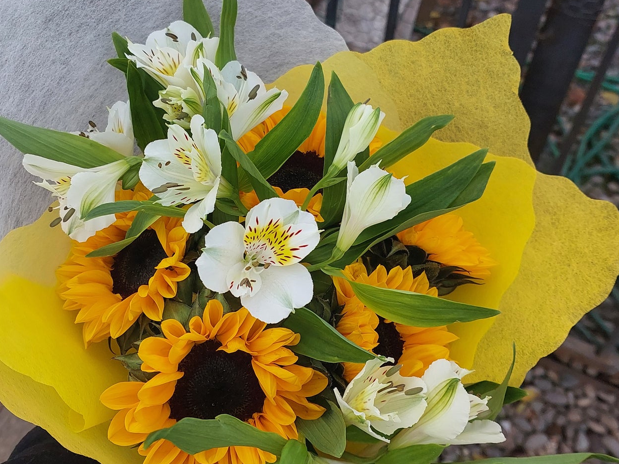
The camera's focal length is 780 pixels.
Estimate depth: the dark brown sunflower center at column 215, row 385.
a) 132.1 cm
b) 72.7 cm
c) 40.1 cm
c
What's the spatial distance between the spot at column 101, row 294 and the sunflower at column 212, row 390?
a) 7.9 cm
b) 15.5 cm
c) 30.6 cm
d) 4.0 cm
a
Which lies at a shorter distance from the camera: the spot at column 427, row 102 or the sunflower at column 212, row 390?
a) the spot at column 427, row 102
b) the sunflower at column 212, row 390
b
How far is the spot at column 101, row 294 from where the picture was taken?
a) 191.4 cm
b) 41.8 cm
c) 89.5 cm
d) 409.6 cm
b
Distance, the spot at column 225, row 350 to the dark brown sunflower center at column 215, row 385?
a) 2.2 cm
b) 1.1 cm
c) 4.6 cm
a
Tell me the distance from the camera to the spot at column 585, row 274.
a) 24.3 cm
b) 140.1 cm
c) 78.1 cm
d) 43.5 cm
d
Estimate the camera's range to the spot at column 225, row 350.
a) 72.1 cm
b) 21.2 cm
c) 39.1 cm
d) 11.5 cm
c
